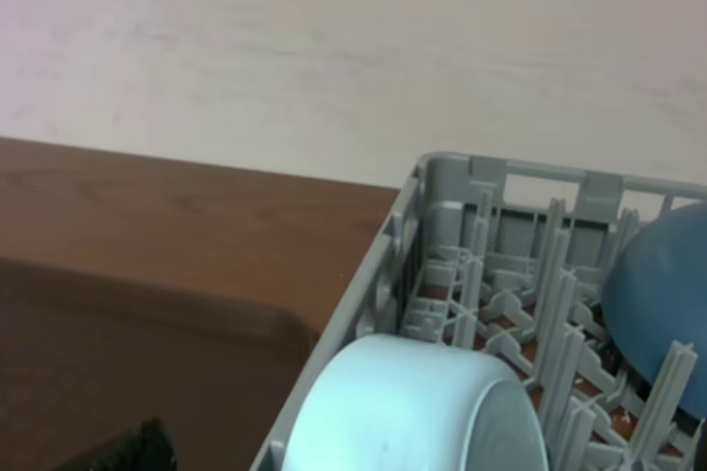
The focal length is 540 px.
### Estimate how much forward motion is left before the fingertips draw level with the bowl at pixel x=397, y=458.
1.6 in

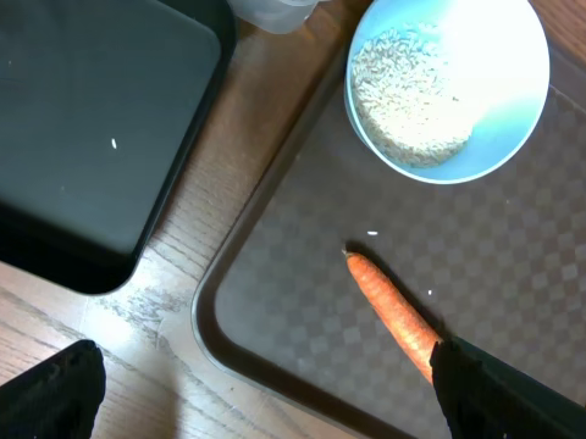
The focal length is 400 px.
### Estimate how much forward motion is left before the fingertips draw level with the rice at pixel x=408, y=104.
7.4 in

